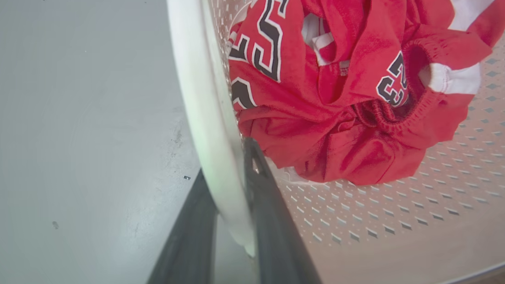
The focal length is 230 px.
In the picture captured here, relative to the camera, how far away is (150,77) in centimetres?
32.8

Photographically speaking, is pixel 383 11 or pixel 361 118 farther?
pixel 361 118

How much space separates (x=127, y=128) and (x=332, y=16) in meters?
0.312

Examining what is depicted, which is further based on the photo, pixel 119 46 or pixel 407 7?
pixel 119 46

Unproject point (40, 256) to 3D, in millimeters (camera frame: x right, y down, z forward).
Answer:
(-352, 193, 350)

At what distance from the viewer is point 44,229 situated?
1.126ft

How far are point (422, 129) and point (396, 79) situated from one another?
54mm

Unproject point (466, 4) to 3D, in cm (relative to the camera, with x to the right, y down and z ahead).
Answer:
(19.9, -12.8, 19.9)

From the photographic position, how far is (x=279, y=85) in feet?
0.580

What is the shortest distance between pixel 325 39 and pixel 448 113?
0.430 ft

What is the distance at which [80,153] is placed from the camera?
0.332 metres

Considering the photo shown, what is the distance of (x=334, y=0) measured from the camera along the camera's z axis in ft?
0.531

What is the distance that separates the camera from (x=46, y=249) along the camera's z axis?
0.349 metres

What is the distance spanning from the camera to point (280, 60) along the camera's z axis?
164 millimetres

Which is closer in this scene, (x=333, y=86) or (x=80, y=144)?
(x=333, y=86)

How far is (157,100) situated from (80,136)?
13.4 centimetres

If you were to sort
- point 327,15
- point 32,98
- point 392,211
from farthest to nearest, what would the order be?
point 32,98 > point 392,211 > point 327,15

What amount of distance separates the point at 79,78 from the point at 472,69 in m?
0.469

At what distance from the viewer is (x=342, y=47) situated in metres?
0.167

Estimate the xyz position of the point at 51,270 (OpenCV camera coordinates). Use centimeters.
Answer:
(-33.5, 21.7, 35.4)

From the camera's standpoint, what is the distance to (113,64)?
320mm

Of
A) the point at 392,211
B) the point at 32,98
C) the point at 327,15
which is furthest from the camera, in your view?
the point at 32,98

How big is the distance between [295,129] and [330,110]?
0.033 meters
